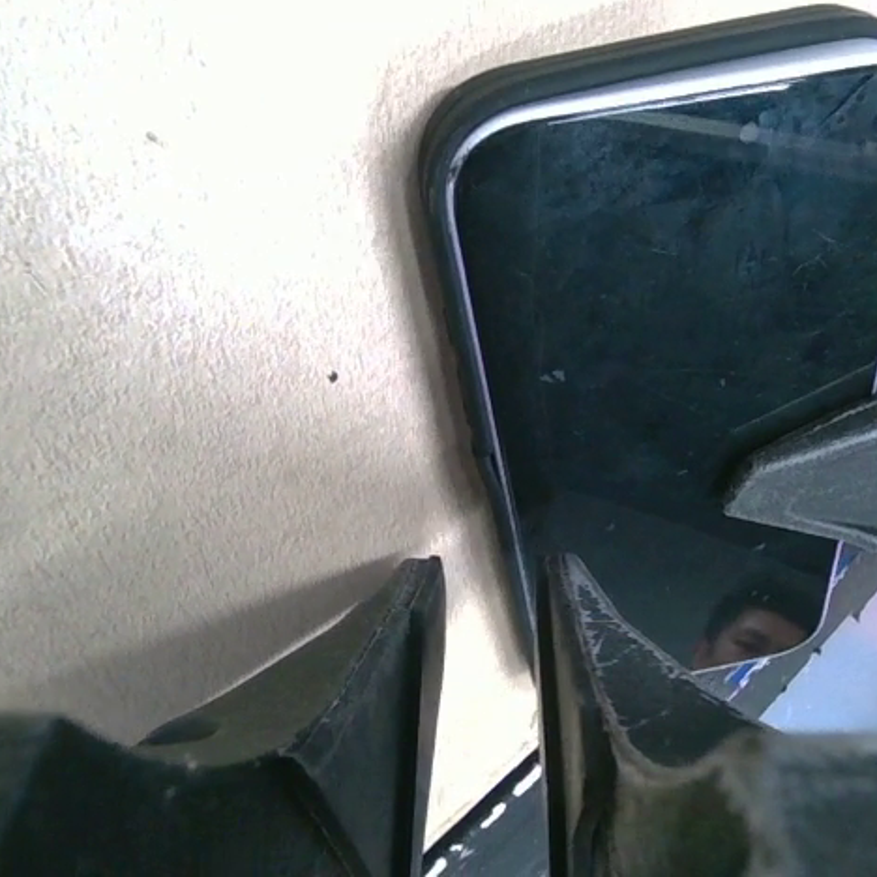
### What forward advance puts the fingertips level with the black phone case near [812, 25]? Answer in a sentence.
The remaining forward travel before the fingers are even with the black phone case near [812, 25] is 1.2in.

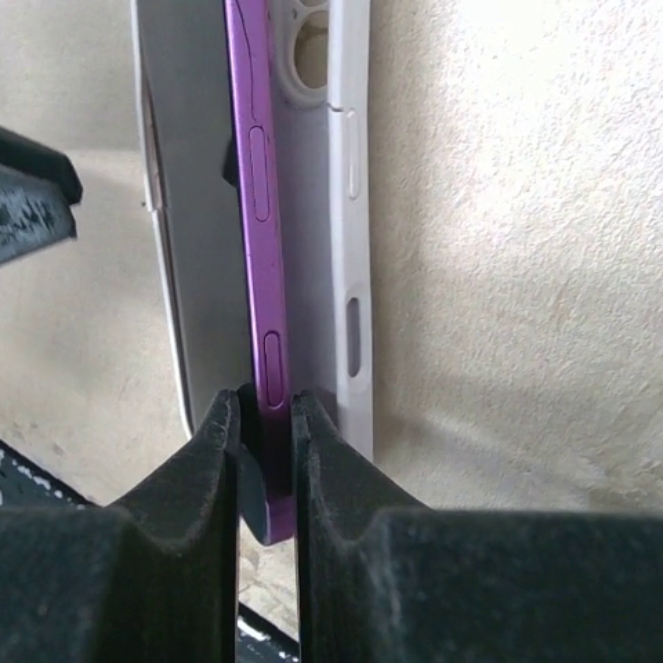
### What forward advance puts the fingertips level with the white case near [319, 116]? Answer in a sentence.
The remaining forward travel before the fingers are even with the white case near [319, 116] is 1.6in.

